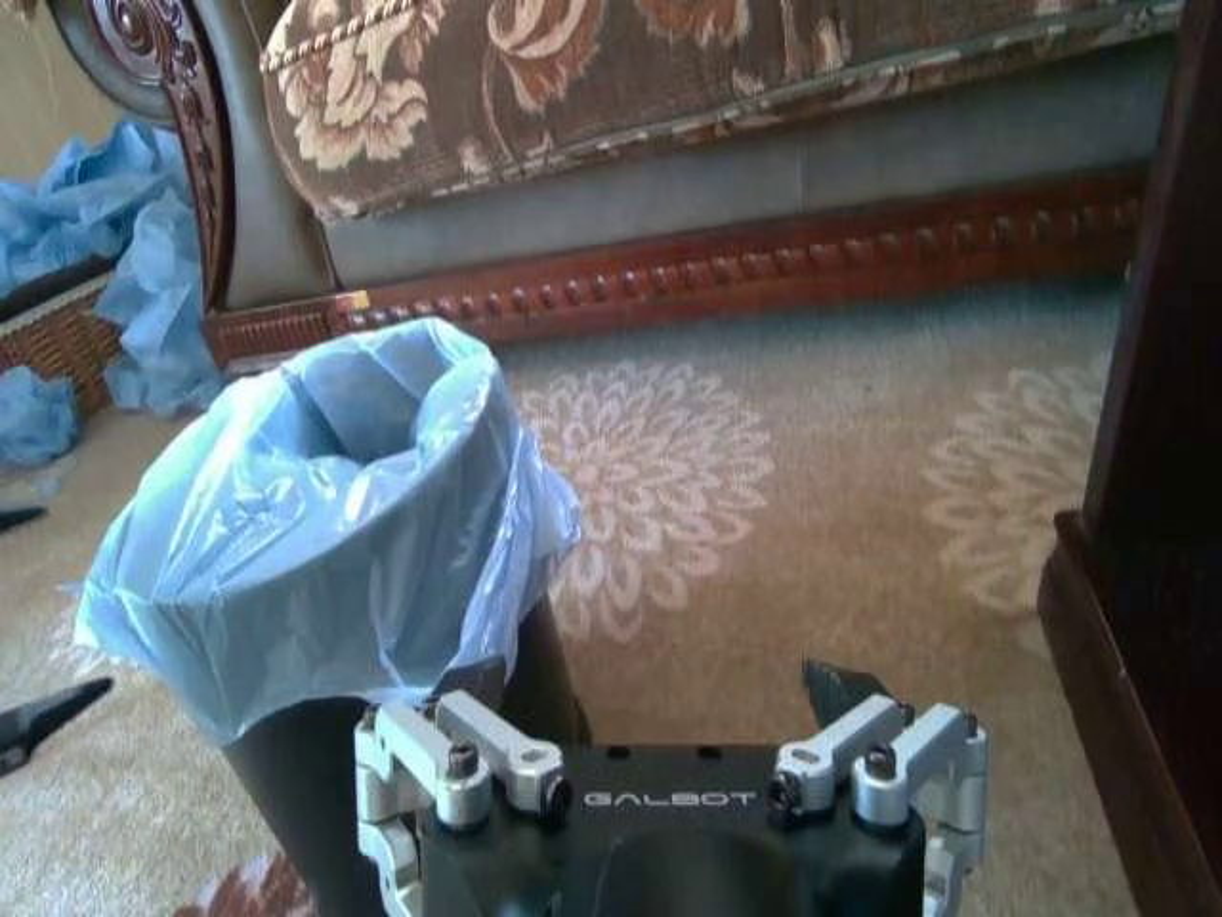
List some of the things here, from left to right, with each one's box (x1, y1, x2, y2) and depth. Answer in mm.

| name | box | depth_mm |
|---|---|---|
| brown wicker basket | [0, 273, 120, 416] | 1235 |
| blue plastic bag | [0, 367, 80, 468] | 1130 |
| brown floral sofa | [50, 0, 1180, 361] | 722 |
| blue plastic bag | [78, 319, 579, 743] | 296 |
| blue plastic bag | [94, 191, 223, 416] | 1118 |
| dark wooden furniture | [206, 166, 1146, 365] | 685 |
| black trash can | [221, 598, 590, 917] | 335 |
| dark wooden furniture | [1039, 0, 1222, 917] | 411 |

